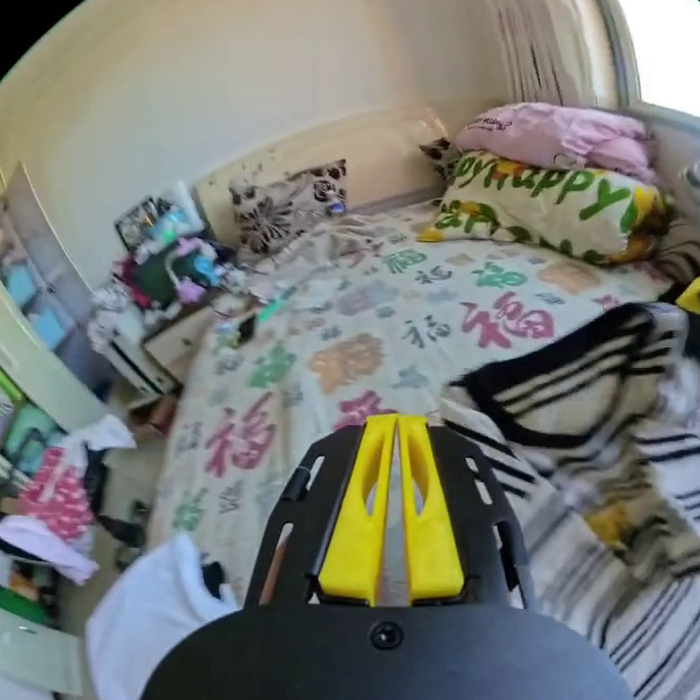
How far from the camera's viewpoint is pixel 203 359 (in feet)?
2.76

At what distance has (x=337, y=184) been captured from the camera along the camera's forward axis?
4.036 feet

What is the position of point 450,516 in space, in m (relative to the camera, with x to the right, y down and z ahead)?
(0.027, 0.045, 0.065)

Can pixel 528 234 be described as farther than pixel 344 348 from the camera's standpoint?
Yes

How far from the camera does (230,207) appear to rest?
1.31 m

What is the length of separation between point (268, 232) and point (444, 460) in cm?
131.9

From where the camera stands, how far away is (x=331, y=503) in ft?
0.24

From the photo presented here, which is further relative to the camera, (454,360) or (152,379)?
(152,379)

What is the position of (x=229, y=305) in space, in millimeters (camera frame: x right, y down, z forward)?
(-470, -186, 1088)

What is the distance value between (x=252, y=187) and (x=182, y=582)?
1446 millimetres

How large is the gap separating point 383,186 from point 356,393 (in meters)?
1.28

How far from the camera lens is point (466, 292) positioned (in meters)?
0.62

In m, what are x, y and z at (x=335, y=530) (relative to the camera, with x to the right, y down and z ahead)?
(-0.005, 0.047, 0.066)

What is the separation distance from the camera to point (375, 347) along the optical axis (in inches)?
22.73

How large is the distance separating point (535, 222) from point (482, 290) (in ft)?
1.20

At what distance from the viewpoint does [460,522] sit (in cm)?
6.3

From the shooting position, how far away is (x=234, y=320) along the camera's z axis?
0.96 meters

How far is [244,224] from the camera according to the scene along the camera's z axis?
121.8 cm

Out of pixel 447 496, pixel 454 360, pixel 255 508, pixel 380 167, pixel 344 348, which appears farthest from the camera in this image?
pixel 380 167

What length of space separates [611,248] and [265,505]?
93.8cm

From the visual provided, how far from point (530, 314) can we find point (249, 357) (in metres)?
0.67

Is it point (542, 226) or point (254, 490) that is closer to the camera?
point (254, 490)

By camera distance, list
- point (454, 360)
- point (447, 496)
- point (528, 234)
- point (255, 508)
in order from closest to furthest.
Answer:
point (447, 496) → point (255, 508) → point (454, 360) → point (528, 234)
